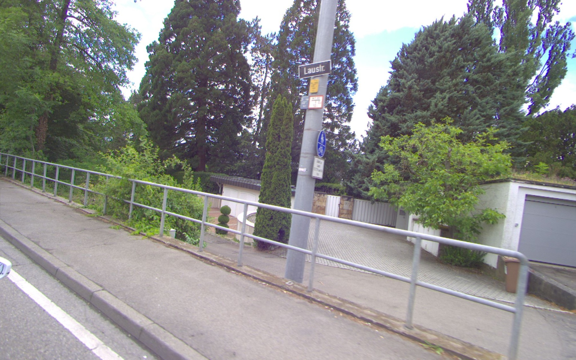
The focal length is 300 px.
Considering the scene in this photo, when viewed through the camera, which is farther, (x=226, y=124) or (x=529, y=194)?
(x=226, y=124)

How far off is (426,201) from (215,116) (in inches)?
1074

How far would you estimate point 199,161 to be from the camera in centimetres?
3416

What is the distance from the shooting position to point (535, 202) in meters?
9.88

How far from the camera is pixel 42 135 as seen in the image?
1403cm

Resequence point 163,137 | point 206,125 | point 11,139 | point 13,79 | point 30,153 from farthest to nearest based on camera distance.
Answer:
point 206,125 > point 163,137 > point 30,153 > point 11,139 > point 13,79

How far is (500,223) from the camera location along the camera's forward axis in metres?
9.87

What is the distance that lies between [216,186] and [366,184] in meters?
16.5

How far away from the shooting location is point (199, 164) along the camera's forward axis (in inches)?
1345

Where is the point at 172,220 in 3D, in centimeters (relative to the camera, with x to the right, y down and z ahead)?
(-287, 78, 728)

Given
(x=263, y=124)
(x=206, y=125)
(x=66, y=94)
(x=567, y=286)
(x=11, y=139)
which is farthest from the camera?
(x=206, y=125)

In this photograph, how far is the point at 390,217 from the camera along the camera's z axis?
66.2 ft

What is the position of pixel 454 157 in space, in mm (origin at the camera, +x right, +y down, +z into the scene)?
(6205, -1122, 11108)

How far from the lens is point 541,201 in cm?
983

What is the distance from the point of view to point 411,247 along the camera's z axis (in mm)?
14180

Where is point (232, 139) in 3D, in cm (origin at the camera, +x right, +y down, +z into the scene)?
(-586, -475, 3023)

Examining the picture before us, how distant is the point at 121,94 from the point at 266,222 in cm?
1290

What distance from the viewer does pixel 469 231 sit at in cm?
1058

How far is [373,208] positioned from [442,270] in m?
10.1

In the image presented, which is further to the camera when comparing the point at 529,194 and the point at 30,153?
the point at 30,153

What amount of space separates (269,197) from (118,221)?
564 cm

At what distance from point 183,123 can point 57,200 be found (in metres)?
26.7

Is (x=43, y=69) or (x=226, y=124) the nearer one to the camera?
(x=43, y=69)
